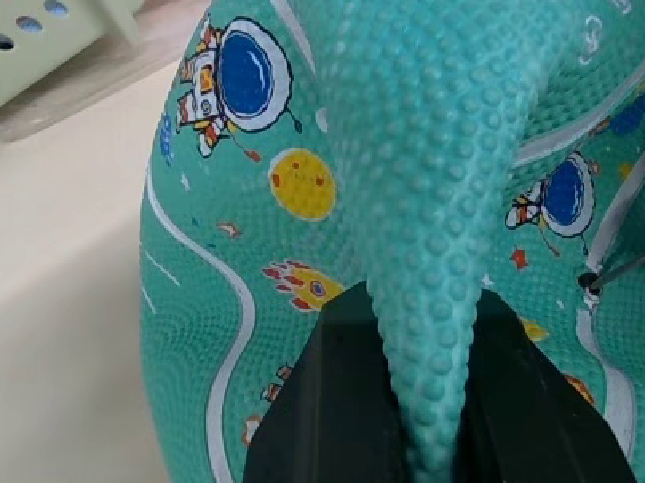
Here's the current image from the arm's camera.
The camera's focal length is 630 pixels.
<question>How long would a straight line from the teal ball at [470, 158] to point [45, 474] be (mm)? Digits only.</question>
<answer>190</answer>
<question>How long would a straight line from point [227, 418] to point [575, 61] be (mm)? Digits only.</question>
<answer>86</answer>
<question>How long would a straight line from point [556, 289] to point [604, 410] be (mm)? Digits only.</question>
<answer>32</answer>
